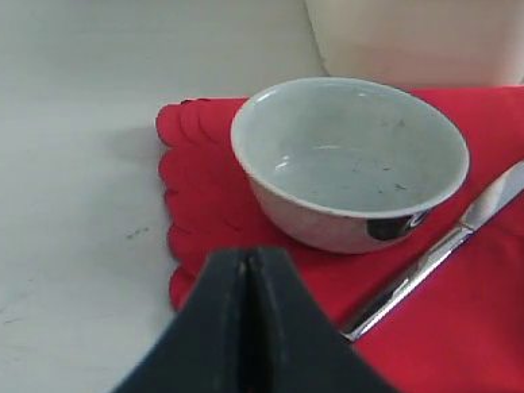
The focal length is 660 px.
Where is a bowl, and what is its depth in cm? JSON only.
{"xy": [350, 157], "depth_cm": 40.5}
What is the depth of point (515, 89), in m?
0.47
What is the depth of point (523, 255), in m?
0.35
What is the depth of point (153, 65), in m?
0.52
